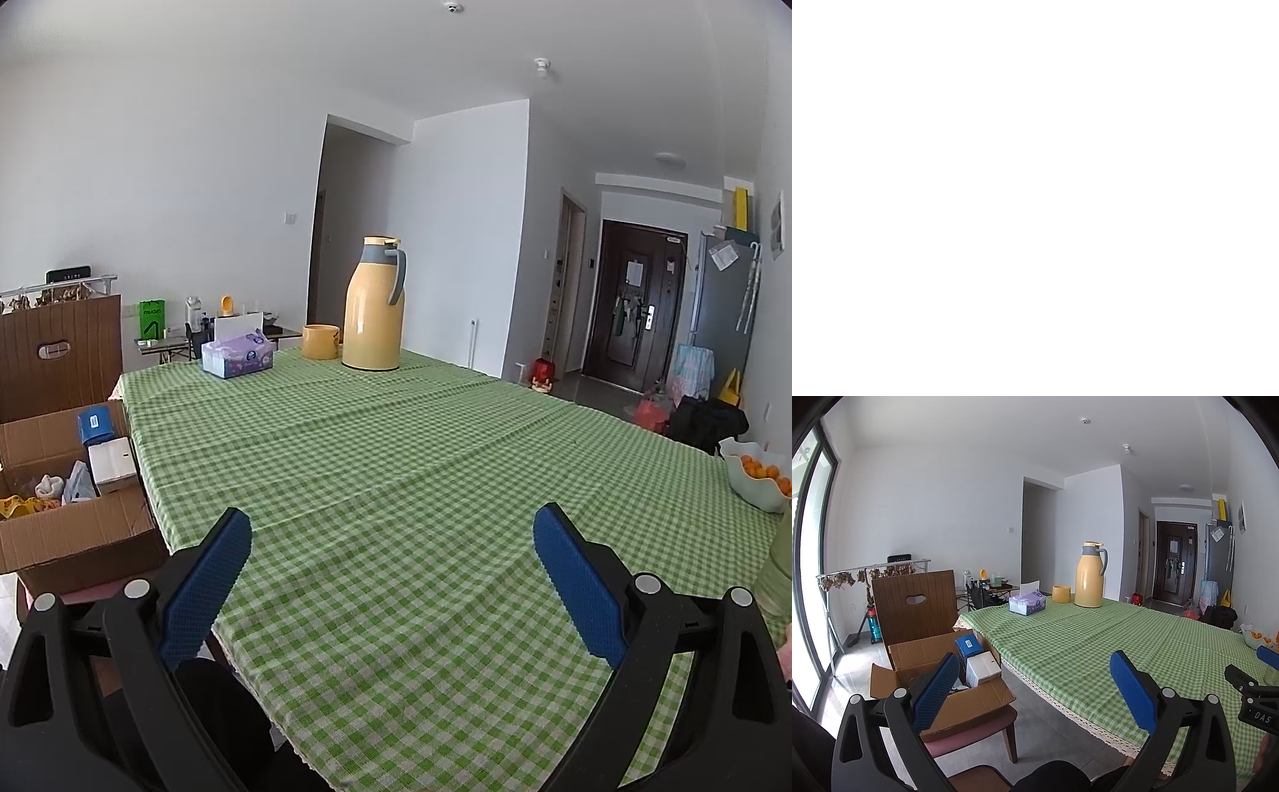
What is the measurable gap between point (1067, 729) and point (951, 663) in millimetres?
1136

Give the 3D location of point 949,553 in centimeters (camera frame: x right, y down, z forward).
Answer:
(-117.3, -65.6, 239.9)

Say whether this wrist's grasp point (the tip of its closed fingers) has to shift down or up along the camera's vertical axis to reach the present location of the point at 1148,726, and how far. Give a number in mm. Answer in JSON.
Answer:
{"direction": "down", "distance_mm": 21}

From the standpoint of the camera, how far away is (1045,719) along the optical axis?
101.7 centimetres

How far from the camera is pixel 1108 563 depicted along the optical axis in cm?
306.7

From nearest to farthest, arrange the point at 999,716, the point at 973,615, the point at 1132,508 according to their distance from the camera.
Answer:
the point at 999,716, the point at 973,615, the point at 1132,508

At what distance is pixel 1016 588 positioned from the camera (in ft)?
9.087

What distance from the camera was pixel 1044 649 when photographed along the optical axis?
47.7 cm

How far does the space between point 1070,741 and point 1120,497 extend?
3374 millimetres

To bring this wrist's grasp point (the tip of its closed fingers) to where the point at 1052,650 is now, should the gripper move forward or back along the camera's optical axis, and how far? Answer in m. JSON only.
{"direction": "forward", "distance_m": 0.340}

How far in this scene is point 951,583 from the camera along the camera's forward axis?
793 mm

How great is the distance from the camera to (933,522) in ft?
6.955

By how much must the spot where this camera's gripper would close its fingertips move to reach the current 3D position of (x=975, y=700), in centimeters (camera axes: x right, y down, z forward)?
(-14.5, 21.3, 27.6)

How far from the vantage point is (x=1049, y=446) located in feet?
7.100

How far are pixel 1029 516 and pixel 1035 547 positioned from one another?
0.831 meters

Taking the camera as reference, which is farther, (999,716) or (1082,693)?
(999,716)

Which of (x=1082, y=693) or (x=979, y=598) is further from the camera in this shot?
(x=979, y=598)

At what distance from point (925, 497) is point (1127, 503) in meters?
3.239

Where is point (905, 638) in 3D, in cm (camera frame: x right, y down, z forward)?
(-53.8, 16.0, 64.0)

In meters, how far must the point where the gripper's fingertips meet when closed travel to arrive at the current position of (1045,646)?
0.374

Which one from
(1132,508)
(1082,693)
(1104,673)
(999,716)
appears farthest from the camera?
(1132,508)

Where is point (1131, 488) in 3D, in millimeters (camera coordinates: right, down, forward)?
(1882, -2154, 2767)

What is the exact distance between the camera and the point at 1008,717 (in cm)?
52.4

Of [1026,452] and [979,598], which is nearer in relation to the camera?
[979,598]

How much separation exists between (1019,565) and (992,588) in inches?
35.74

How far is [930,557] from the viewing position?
2.224 meters

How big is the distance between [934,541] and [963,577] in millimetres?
689
